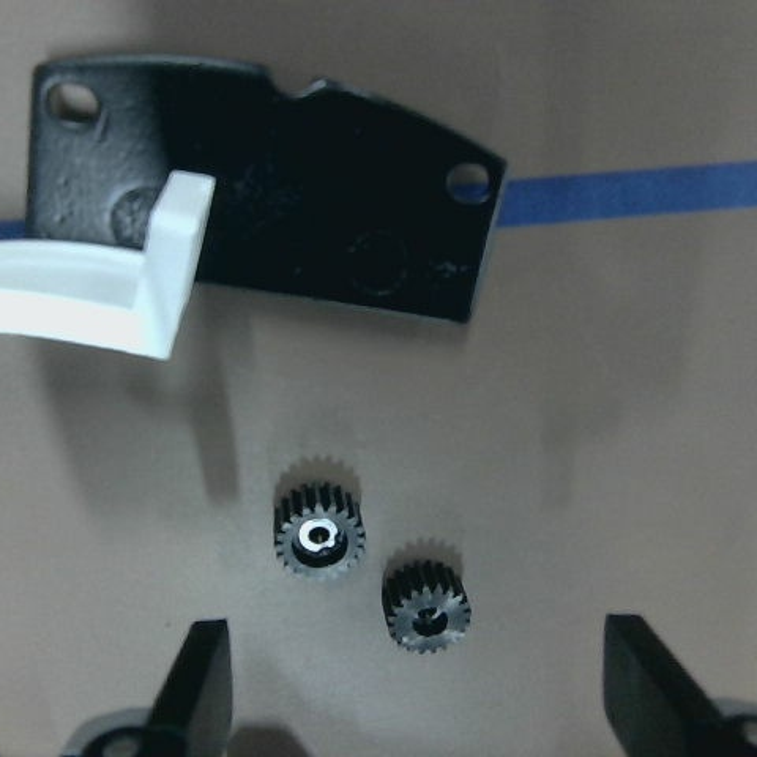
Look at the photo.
1. I need to center on the small black ridged bearing gear at column 316, row 524. Shift left or right? Reply in plain English.
To line up with the small black ridged bearing gear at column 316, row 524, the gripper must shift left.
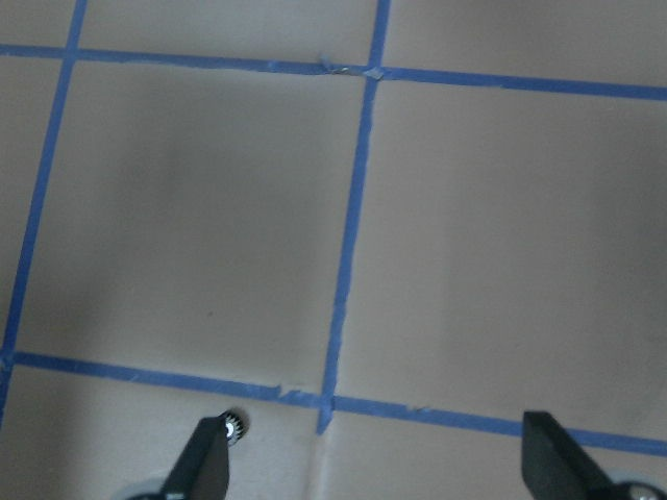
2. I need to center on the small black ribbed gear at column 235, row 424. Shift left or right? Reply in plain English.
To line up with the small black ribbed gear at column 235, row 424, the gripper must shift left.
